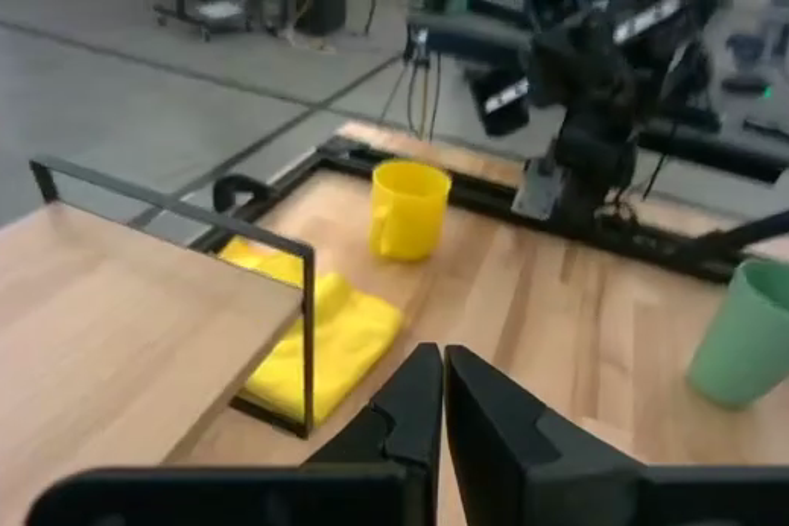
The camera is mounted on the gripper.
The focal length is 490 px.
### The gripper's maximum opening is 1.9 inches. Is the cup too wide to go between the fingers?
yes

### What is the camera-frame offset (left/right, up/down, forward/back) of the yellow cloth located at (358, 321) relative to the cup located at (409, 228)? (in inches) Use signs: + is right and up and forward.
-2.0, -3.7, -2.6

